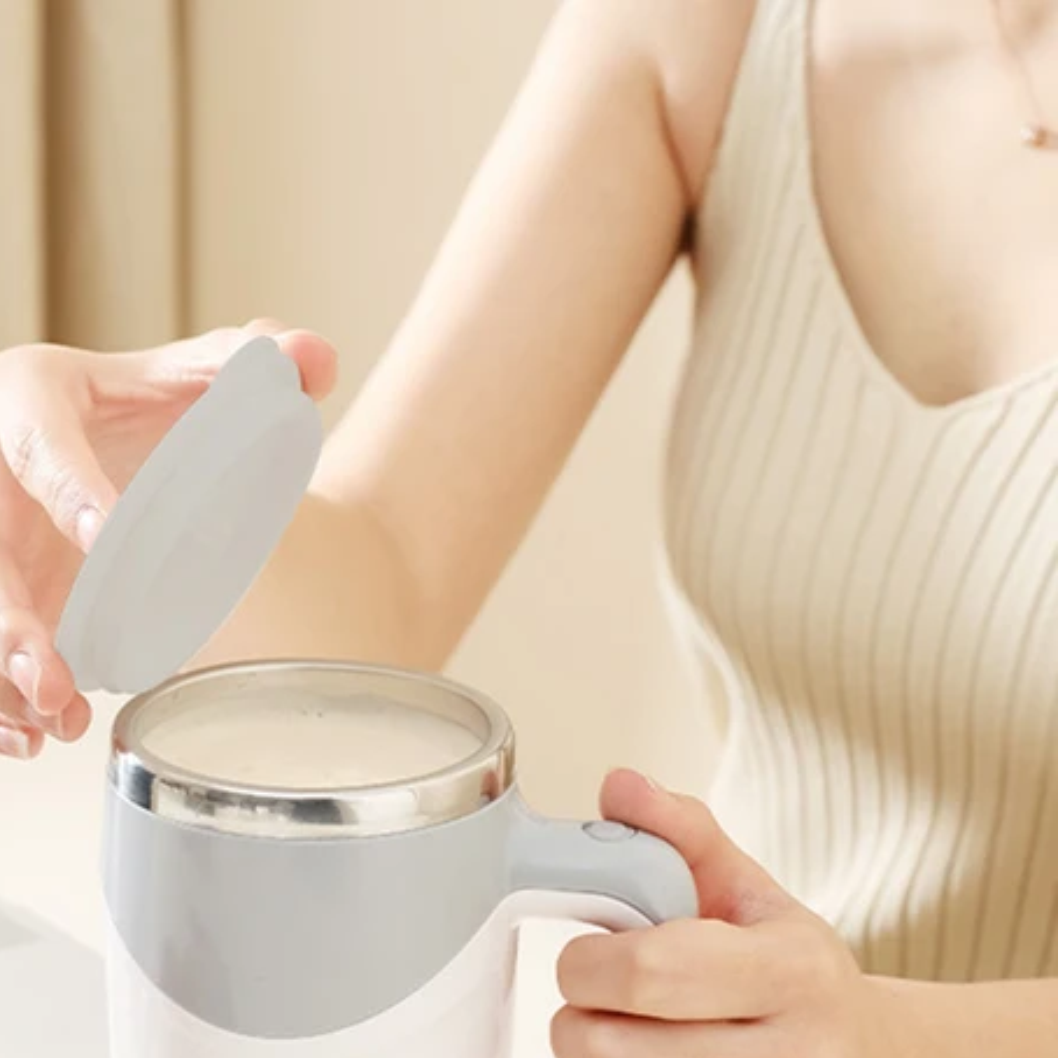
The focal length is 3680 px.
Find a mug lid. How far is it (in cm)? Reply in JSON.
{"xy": [194, 527], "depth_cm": 76.5}
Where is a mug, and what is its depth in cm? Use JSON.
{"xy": [329, 998], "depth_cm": 74.6}
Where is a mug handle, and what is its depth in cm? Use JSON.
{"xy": [602, 898], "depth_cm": 76.9}
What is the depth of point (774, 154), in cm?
118.3
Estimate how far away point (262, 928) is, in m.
0.74
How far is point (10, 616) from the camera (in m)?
0.86
